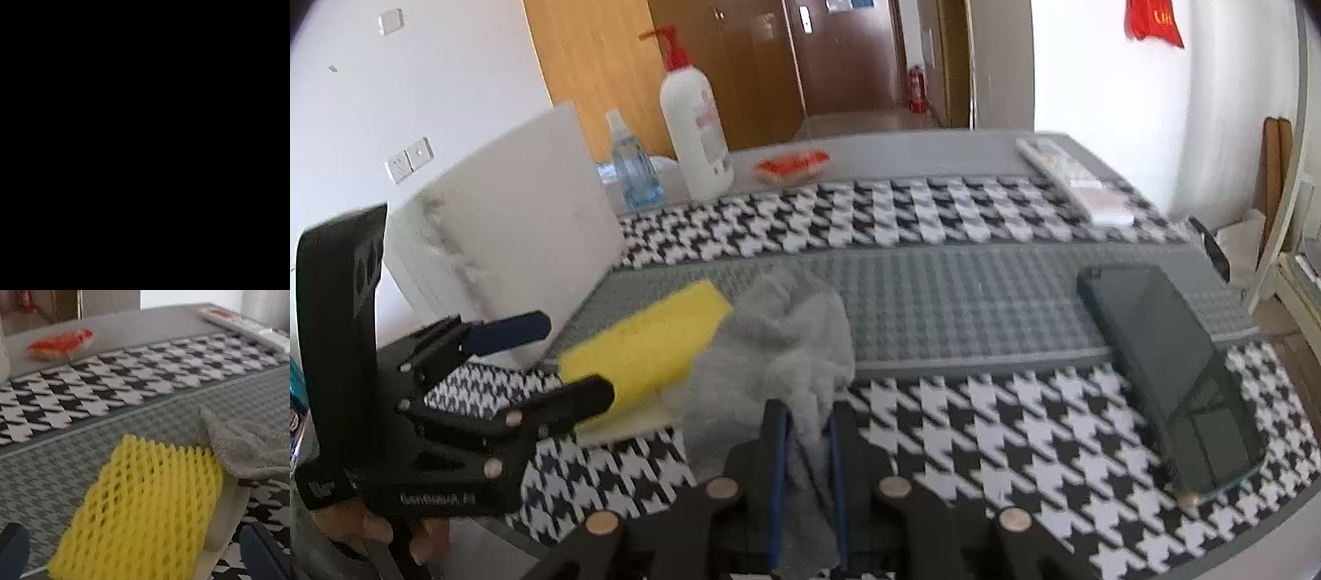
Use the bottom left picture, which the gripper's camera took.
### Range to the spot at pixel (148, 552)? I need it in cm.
Roughly 13.0 cm.

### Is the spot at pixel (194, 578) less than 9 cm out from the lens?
nope

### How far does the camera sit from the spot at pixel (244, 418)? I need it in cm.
Roughly 25.9 cm.

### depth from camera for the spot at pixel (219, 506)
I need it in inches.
Approximately 6.6 in.

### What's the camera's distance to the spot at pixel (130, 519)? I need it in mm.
That's 145 mm.

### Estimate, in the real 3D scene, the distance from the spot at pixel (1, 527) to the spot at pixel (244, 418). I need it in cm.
I get 21.6 cm.

